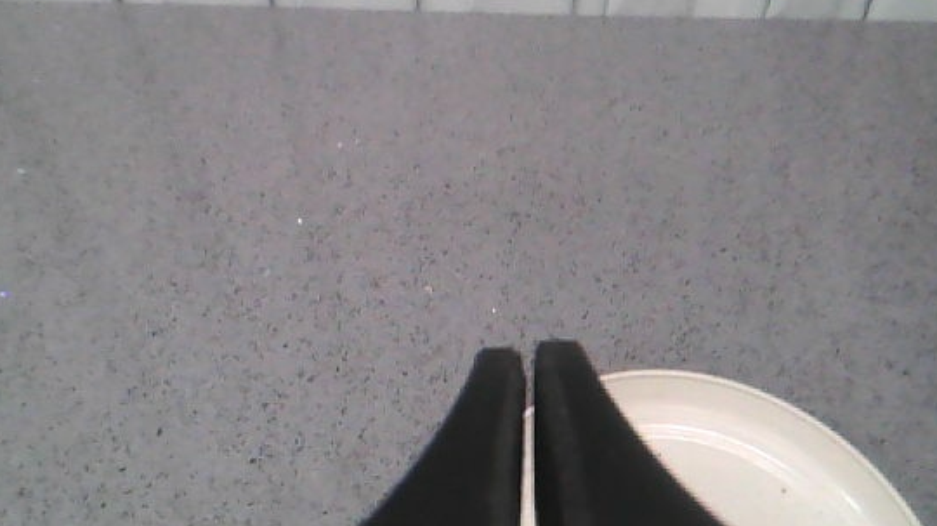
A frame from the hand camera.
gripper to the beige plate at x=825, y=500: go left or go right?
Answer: To center on the beige plate at x=825, y=500, the arm must translate right.
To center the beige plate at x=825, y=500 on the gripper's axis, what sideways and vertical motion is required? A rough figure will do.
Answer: The sideways and vertical offset from the gripper's axis to the beige plate at x=825, y=500 is 5in right and 7in down.
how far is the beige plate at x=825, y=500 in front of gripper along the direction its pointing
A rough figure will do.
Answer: The fingertips would come level with the beige plate at x=825, y=500 after a forward move of 8in.
